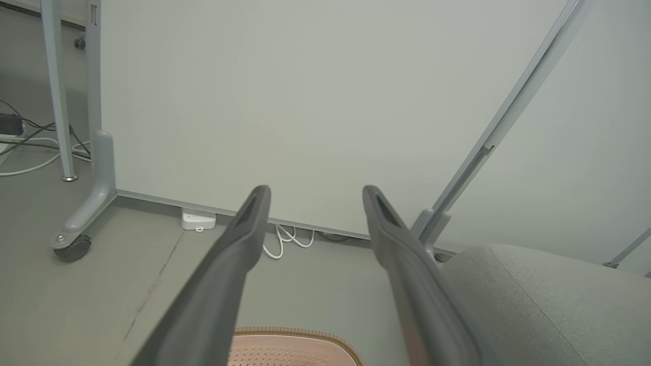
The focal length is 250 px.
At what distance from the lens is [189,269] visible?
0.619m

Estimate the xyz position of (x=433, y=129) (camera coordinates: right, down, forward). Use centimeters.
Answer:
(29.8, -12.3, 68.5)

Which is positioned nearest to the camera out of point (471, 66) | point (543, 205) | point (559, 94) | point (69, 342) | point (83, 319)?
point (69, 342)

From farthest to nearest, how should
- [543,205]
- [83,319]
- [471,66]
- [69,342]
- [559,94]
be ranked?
1. [543,205]
2. [559,94]
3. [471,66]
4. [83,319]
5. [69,342]

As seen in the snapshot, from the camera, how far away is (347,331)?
62.5 centimetres

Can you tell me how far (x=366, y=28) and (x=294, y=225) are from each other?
576mm

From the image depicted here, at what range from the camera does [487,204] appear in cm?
85.9

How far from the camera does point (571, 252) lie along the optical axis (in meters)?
1.082

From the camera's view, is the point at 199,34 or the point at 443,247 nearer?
the point at 199,34

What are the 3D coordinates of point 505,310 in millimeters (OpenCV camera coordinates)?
(336, 256, 450)

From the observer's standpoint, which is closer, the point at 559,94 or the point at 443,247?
the point at 559,94

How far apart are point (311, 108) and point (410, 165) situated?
340mm

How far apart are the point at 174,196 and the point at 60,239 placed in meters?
0.249

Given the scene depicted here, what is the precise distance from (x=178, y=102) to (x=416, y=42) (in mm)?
564

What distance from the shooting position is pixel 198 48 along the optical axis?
1.689 feet

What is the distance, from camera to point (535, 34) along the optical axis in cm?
58.2

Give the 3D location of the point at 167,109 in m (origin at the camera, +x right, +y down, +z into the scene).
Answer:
(-0.368, -0.151, 0.568)

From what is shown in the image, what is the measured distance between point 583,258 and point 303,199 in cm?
139.3

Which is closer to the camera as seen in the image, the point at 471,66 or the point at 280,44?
the point at 280,44

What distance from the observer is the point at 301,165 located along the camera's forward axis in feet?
2.257

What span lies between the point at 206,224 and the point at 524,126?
98.3cm

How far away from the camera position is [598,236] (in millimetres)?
1053

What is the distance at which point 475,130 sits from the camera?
702 mm
